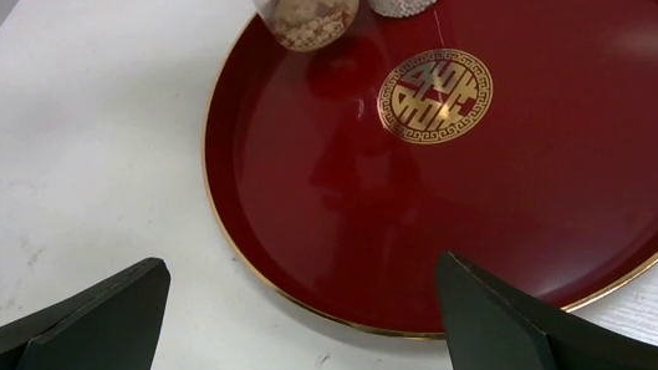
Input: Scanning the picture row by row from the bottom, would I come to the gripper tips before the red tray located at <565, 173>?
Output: yes
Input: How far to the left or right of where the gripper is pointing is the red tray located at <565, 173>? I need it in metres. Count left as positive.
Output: -0.134
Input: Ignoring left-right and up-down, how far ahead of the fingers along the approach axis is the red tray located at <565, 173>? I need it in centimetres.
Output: 9.1
